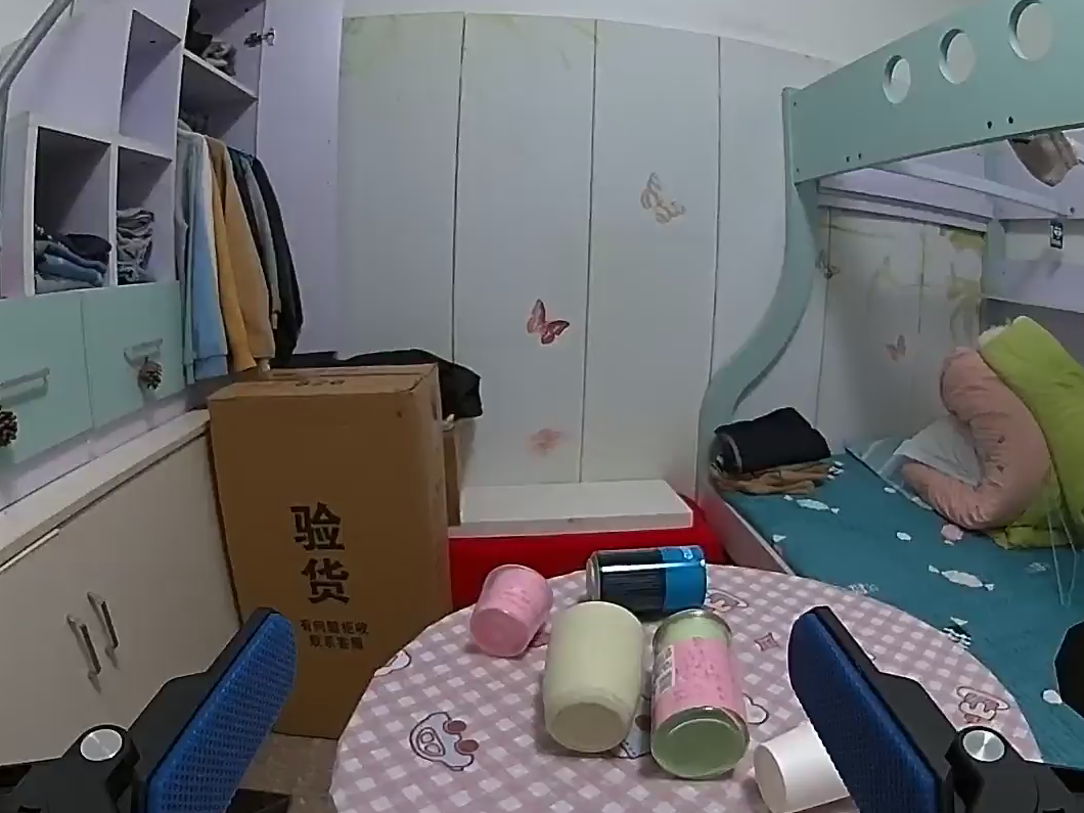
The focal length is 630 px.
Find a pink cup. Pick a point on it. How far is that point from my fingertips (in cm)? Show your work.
Where the fingertips would meet: at (542, 600), depth ~ 13.1 cm
Pink cup: at (515, 600), depth ~ 54.6 cm
Forward = object depth - fingertip depth = 54.6 - 13.1 = 41.5 cm
Right of the fingertips ~ -2.4 cm
Down from the fingertips ~ 11.1 cm
Distance = sqrt(forward**2 + right**2 + down**2) = sqrt(41.5**2 + (-2.4)**2 + 11.1**2) = 43.0 cm
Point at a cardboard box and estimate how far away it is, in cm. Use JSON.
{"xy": [327, 462], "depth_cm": 114.6}
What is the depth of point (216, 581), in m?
1.147
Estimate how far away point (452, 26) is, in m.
1.586
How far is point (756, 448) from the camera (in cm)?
170.9
